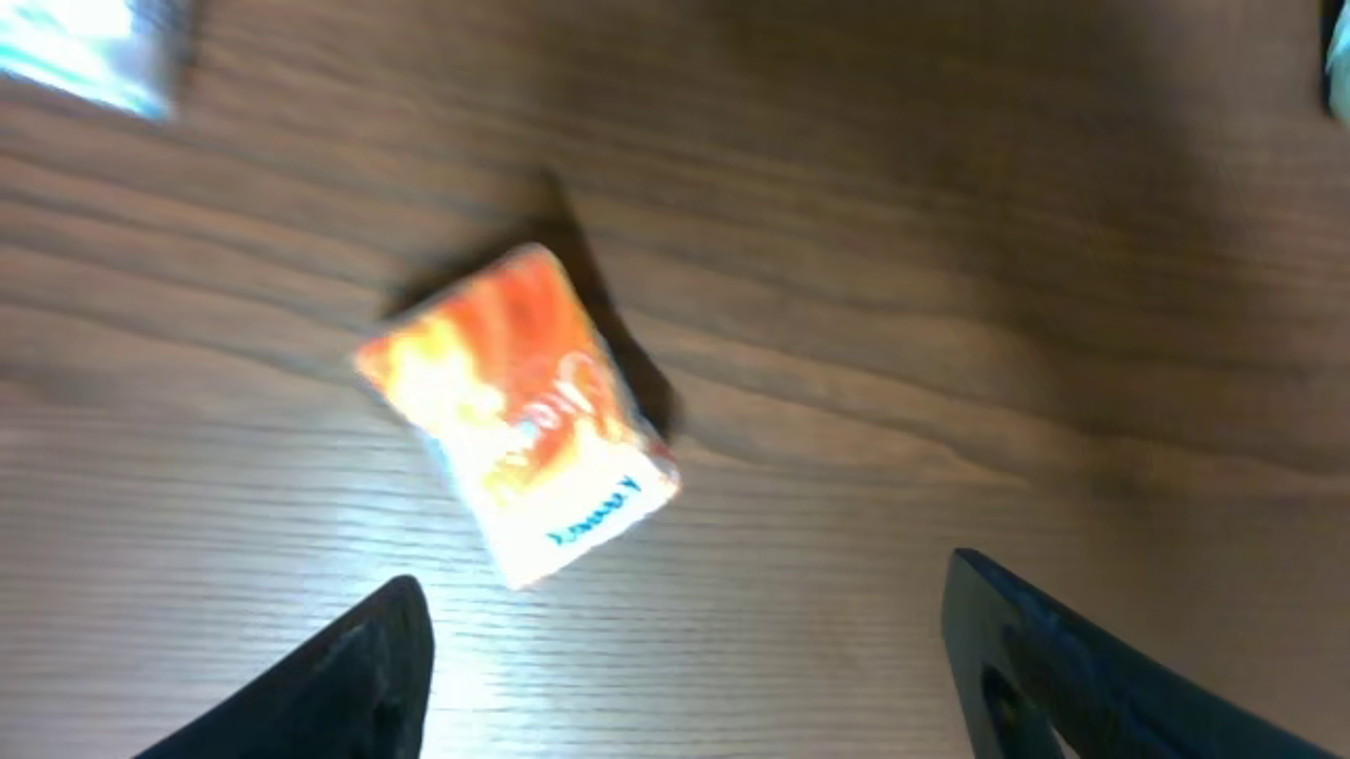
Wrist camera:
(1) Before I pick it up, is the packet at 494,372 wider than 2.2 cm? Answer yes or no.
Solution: Yes.
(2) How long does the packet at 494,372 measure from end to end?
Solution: Approx. 6.9 cm.
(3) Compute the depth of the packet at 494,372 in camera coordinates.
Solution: Approx. 15.4 cm.
